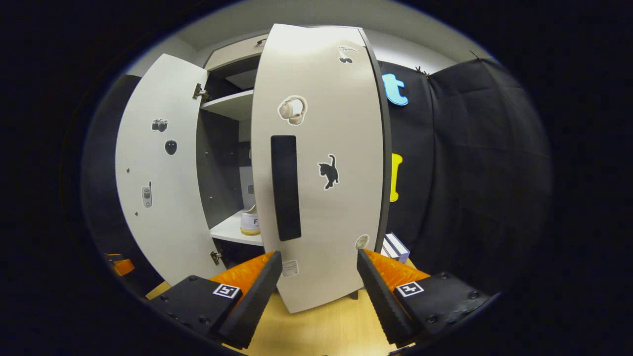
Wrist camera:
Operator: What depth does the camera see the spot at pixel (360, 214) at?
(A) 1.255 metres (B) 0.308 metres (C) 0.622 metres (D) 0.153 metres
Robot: B
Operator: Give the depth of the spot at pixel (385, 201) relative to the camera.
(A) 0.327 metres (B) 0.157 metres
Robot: A
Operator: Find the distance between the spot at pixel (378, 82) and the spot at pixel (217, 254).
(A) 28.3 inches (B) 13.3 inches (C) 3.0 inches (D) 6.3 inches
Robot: A
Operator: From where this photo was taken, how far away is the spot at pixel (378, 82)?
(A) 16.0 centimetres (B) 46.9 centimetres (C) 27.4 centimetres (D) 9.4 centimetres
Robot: C
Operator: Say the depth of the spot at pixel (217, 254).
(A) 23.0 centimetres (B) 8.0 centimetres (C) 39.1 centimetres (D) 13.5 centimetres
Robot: C
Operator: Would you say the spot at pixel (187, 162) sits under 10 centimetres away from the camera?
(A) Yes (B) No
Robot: B
